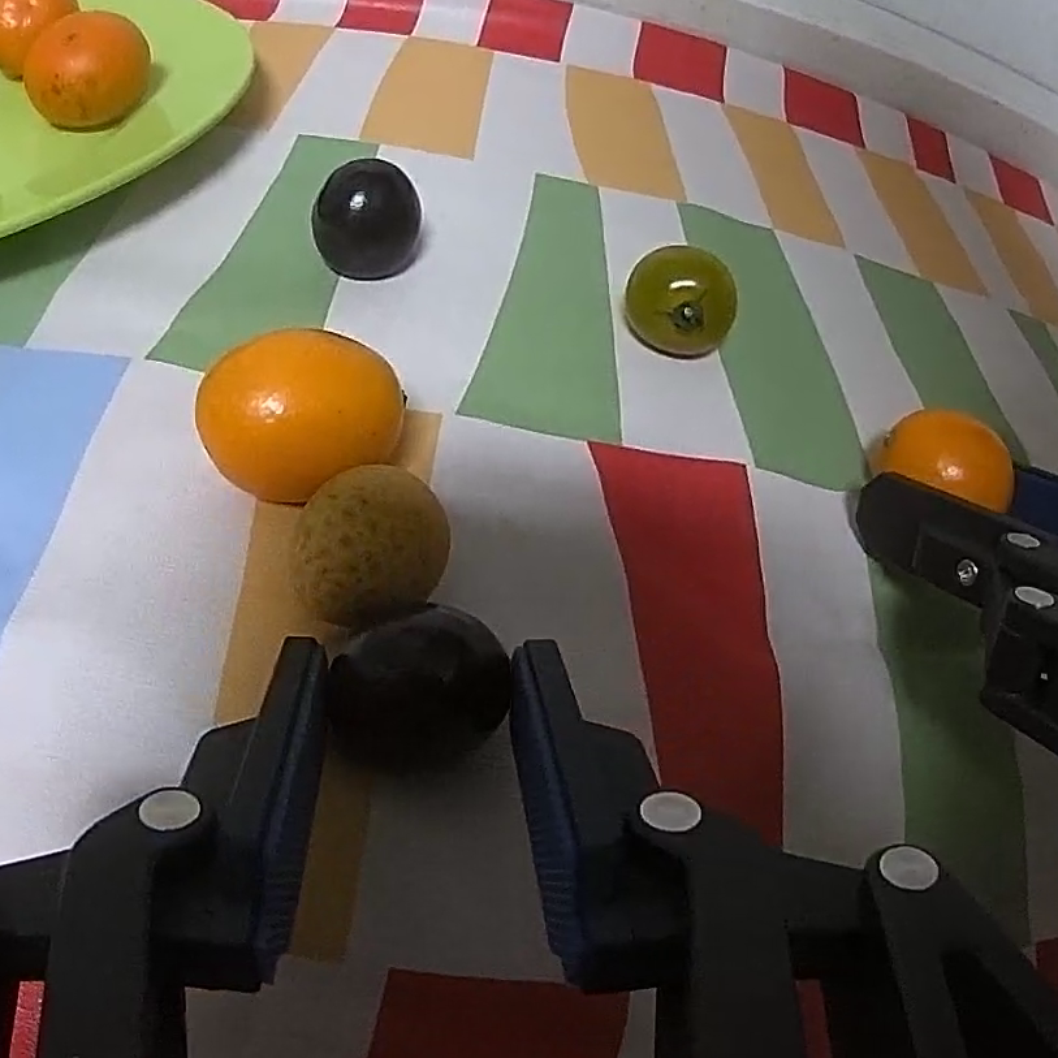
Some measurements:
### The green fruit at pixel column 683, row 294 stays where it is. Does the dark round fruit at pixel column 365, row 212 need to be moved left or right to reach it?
Right

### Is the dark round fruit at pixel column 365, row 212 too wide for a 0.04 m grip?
No

